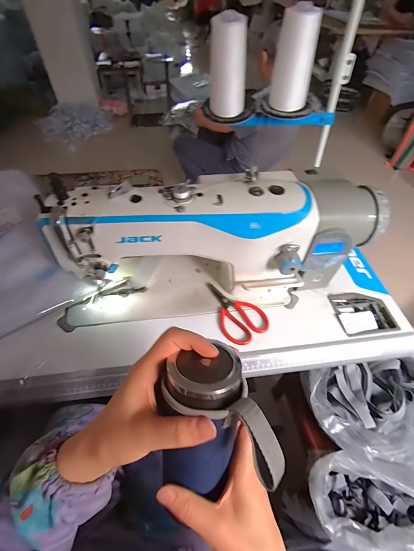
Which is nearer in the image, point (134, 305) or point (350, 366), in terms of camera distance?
point (134, 305)

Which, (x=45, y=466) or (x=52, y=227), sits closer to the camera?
(x=45, y=466)

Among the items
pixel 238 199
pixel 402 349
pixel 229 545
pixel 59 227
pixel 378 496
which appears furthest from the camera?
pixel 378 496

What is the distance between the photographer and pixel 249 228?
42.4 cm

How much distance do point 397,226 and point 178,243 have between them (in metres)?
2.137

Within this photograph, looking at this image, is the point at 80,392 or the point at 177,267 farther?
the point at 177,267

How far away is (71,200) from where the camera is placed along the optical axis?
41.4cm

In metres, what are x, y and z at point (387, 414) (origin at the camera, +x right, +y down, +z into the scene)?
(0.405, 0.313, 0.607)

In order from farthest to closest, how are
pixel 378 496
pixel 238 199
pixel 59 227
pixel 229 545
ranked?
pixel 378 496 > pixel 238 199 > pixel 59 227 > pixel 229 545

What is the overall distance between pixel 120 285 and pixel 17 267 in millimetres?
241

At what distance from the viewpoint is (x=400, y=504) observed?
0.595 metres

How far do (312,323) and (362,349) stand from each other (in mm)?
103

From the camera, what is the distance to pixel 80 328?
0.530m

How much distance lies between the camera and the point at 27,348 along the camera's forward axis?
494 millimetres

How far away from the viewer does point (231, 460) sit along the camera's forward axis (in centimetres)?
25.8

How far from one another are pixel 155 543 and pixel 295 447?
763 mm

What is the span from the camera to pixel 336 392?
657mm

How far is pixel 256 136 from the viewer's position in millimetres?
1515

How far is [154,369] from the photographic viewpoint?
0.234m

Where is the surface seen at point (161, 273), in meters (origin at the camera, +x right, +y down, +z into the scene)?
(-0.104, -0.004, 0.614)

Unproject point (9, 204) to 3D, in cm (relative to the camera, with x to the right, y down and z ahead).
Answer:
(-54.8, -19.7, 75.0)

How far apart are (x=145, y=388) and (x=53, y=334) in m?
0.373

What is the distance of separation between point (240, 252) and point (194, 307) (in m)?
0.167
